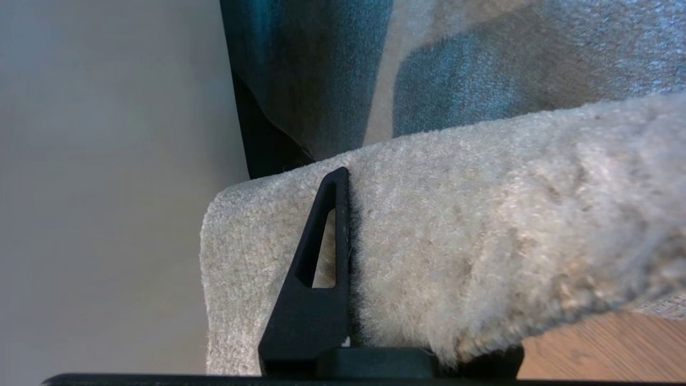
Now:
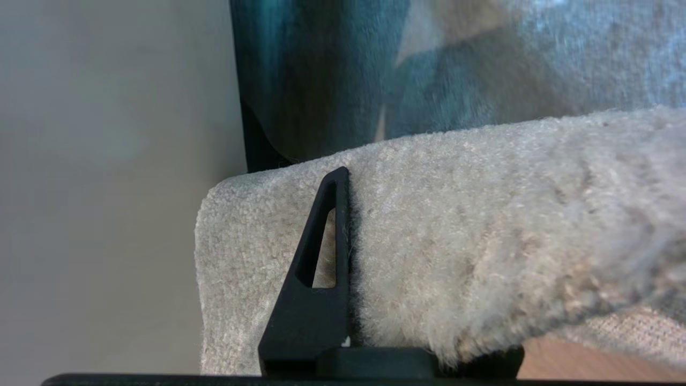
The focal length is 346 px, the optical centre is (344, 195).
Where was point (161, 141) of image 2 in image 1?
[146, 91]
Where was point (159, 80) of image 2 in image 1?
[139, 19]
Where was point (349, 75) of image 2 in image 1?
[343, 34]
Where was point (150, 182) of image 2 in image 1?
[139, 137]
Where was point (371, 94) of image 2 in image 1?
[367, 52]
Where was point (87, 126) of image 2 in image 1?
[65, 69]
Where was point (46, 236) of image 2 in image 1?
[33, 192]
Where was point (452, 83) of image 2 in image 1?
[451, 29]
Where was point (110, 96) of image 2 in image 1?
[86, 35]
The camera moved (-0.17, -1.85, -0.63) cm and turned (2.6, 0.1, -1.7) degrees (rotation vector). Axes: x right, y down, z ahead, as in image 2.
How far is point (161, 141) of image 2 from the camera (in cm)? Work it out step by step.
In image 1: (146, 91)
Lens distortion: small
Corrected for the turn = (146, 91) rotated by (-2.6, -0.1, 1.7) degrees = (151, 102)
Disparity in y = 102 - 141 = -39 px
Pixels from centre = 102 - 195 = -93 px
Depth = (focal length * move down - pixels from centre * move ahead) / disparity = (346 * (-1.85) - (-93) * (-0.63)) / (-39) = (-640.1 - 58.59) / (-39) = -698.69 / (-39) = 17.9 cm
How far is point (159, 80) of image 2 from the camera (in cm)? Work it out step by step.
In image 1: (139, 19)
Lens distortion: small
Corrected for the turn = (139, 19) rotated by (-2.6, -0.1, 1.7) degrees = (148, 32)
Disparity in y = 32 - 80 = -48 px
Pixels from centre = 32 - 195 = -163 px
Depth = (focal length * move down - pixels from centre * move ahead) / disparity = (346 * (-1.85) - (-163) * (-0.63)) / (-48) = (-640.1 - 102.69) / (-48) = -742.79 / (-48) = 15.5 cm
